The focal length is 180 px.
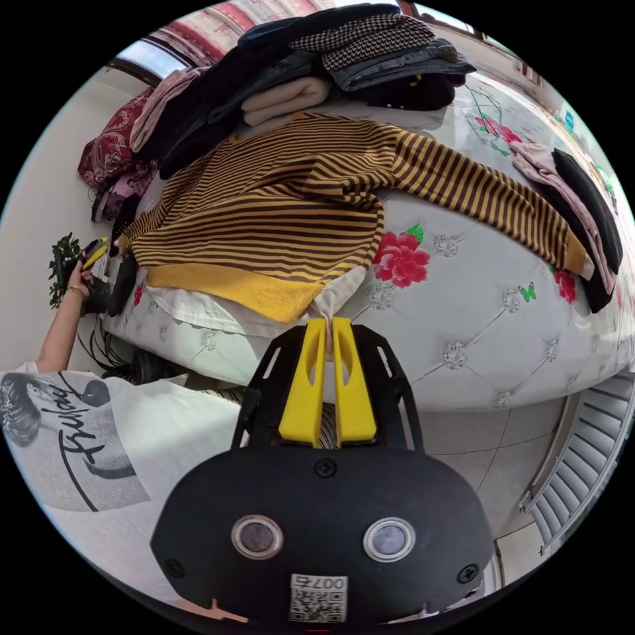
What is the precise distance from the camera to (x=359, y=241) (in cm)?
22.7

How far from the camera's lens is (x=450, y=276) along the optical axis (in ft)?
0.66

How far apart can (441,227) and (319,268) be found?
0.603ft

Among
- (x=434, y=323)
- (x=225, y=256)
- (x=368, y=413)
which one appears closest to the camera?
(x=368, y=413)

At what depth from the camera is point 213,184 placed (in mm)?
351

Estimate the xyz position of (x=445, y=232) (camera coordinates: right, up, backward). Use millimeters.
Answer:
(175, 127, -203)

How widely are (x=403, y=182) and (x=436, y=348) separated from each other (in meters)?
0.24

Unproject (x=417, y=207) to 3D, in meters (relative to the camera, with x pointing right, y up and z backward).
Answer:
(0.143, 0.170, -0.217)

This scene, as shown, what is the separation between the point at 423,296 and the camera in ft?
0.69

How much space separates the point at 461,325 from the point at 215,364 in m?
0.39

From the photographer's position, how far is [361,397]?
0.07 m

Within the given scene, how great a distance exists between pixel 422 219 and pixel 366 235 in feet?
0.29

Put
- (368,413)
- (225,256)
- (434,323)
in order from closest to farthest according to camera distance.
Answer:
(368,413) < (434,323) < (225,256)

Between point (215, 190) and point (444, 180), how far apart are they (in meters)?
0.48

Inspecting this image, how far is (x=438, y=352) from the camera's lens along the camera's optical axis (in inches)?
7.87

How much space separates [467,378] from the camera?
0.18 meters

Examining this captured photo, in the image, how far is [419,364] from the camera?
206mm

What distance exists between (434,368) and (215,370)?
353mm

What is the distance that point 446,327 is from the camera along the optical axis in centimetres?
19.9

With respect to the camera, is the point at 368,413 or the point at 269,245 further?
the point at 269,245

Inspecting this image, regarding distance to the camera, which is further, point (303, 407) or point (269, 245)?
point (269, 245)

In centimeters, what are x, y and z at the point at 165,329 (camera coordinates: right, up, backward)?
(-37.2, -1.3, -35.9)

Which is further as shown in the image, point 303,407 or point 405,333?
point 405,333
